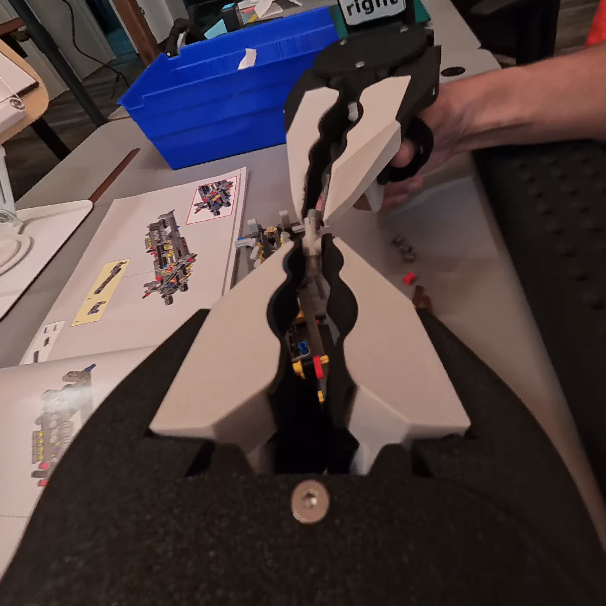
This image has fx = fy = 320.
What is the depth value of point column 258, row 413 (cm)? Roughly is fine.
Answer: 7 centimeters
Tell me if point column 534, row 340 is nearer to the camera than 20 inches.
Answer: Yes
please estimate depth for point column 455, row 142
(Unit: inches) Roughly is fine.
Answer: 10 inches
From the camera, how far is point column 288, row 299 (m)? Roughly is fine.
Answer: 0.10 meters
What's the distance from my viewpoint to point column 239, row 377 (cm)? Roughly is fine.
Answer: 8 centimeters
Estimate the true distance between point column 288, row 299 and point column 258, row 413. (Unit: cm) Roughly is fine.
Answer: 4 centimeters
